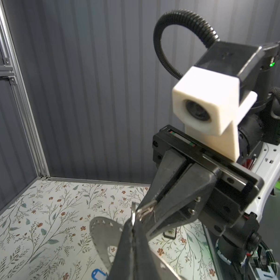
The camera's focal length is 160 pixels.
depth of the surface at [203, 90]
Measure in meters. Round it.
Around 0.09 m
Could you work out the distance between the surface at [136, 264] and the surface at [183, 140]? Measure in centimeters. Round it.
Around 12 cm
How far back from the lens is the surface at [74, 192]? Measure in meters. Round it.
Around 0.64 m
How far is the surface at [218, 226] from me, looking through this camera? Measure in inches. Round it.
Around 6 in
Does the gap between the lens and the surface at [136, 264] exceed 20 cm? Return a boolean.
False
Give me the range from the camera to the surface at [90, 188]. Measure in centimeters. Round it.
Around 67 cm
